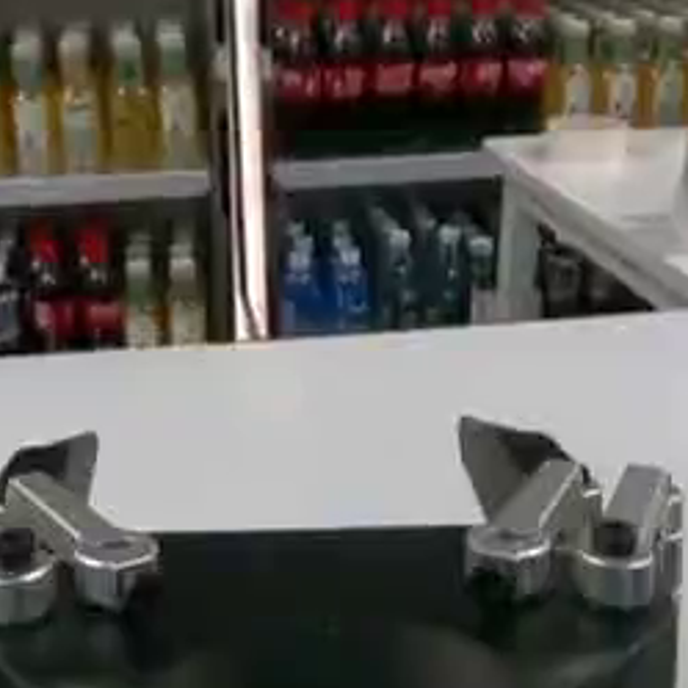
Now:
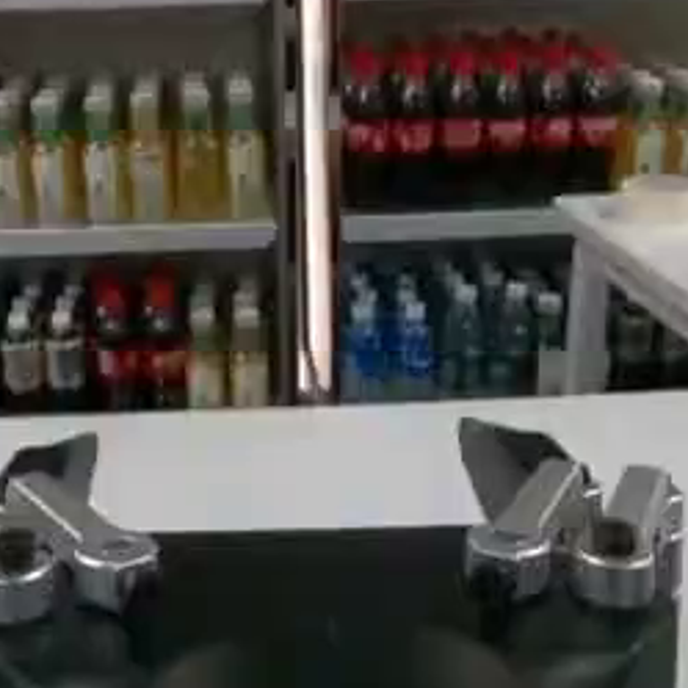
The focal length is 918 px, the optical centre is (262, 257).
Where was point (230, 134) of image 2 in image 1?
[162, 82]
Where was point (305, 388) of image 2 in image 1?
[243, 334]
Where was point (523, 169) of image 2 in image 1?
[453, 113]
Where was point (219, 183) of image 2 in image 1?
[152, 132]
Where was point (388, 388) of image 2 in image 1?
[324, 331]
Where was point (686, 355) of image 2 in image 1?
[611, 292]
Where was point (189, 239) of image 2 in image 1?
[123, 189]
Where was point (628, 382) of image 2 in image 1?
[555, 315]
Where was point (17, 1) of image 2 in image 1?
out of view
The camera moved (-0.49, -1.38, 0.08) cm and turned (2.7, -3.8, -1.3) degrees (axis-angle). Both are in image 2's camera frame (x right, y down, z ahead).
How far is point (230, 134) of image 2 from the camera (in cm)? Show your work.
Same point in image 1: (162, 82)
Lens distortion: small
With the camera's turn undone = (162, 82) rotated by (-2.7, 3.8, 1.3) degrees = (227, 126)
Parallax in y = 126 - 134 = -8 px, too small to triangulate
Depth: about 136.5 cm
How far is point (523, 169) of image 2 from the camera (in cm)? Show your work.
Same point in image 1: (453, 113)
Lens distortion: small
With the camera's turn undone = (453, 113) rotated by (-2.7, 3.8, 1.3) degrees = (519, 160)
Parallax in y = 160 - 169 = -9 px, too small to triangulate
Depth: about 141.2 cm
